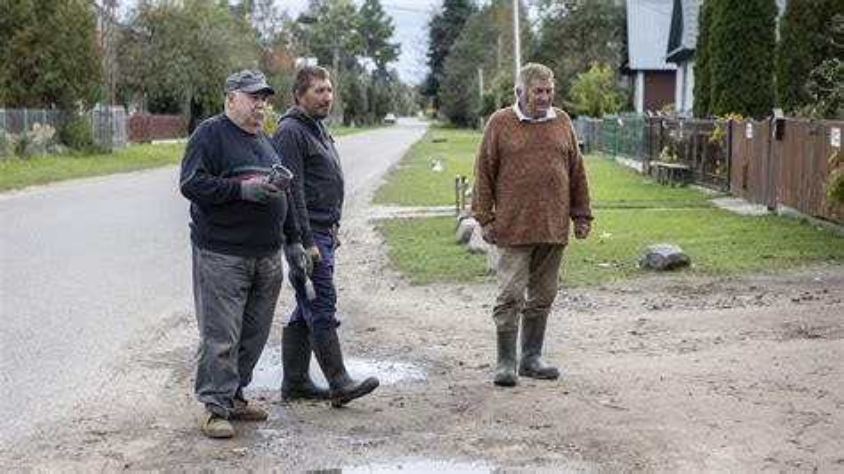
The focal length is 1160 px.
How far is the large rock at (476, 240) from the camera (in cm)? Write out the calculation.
Edge pixels: (477, 225), (477, 252)
Physical span ≈ 33.1 cm
Span in pixels = 252 − 225 = 27 px
Distance = focal length × physical span / span in pixels = 1160 × 33.1 / 27 = 1422.1 cm
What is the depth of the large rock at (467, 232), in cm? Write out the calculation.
Edge pixels: (471, 217), (458, 243)
Physical span ≈ 38.2 cm
Span in pixels = √((471 − 458)² + (243 − 217)²) = 29 px
Distance = focal length × physical span / span in pixels = 1160 × 38.2 / 29 = 1528.0 cm
